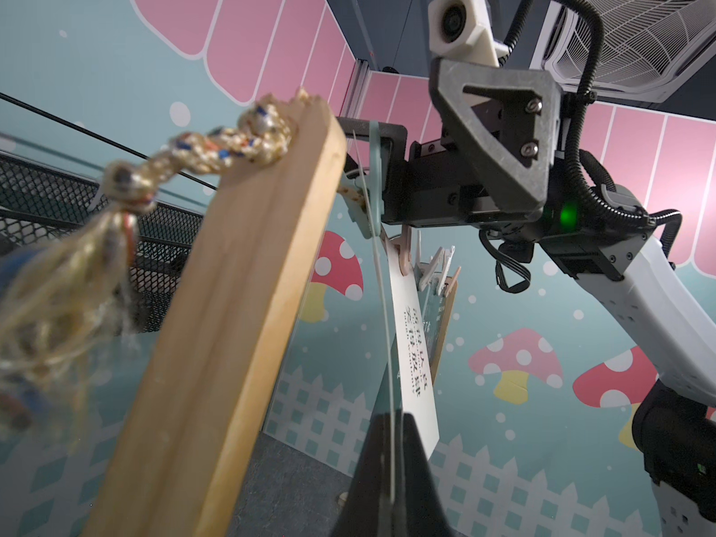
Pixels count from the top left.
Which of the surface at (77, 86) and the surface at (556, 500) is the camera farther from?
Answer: The surface at (556, 500)
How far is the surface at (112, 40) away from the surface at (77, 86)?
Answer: About 0.062 meters
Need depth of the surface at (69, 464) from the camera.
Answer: About 0.438 meters
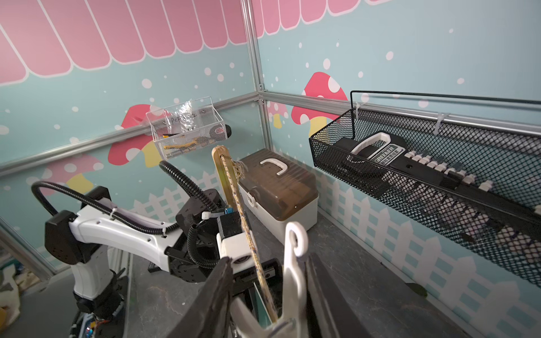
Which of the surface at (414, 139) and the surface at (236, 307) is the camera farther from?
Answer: The surface at (414, 139)
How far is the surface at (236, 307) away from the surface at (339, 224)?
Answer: About 0.735 meters
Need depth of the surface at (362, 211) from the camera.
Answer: About 0.628 meters
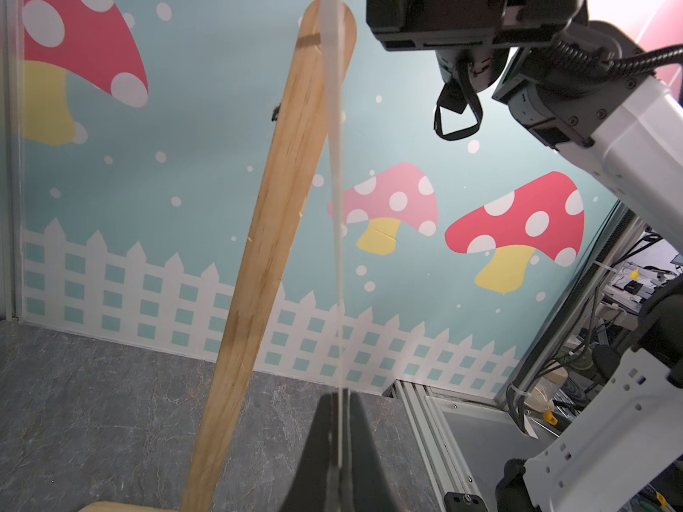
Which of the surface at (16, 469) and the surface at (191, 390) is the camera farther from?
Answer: The surface at (191, 390)
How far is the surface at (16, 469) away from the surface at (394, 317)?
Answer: About 0.542 meters
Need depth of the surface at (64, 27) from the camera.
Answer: About 0.351 meters
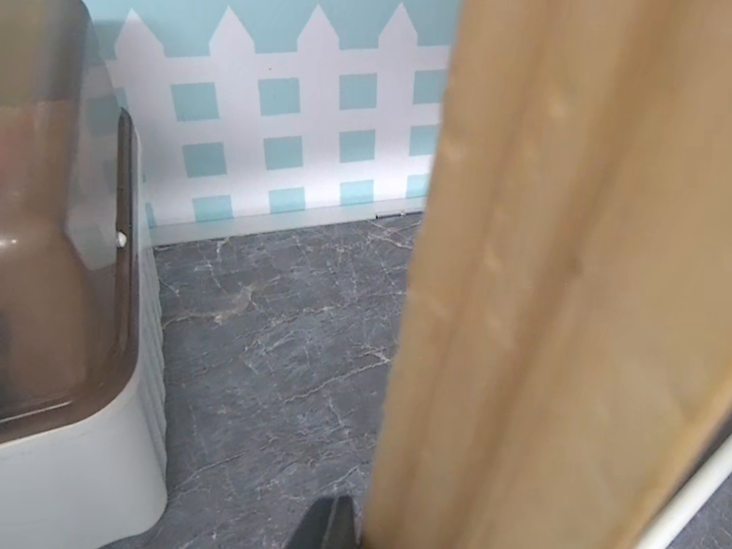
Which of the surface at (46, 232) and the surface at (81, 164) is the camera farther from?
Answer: The surface at (81, 164)
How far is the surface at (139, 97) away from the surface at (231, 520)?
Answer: About 0.264 meters
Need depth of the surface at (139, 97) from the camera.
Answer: About 0.445 meters
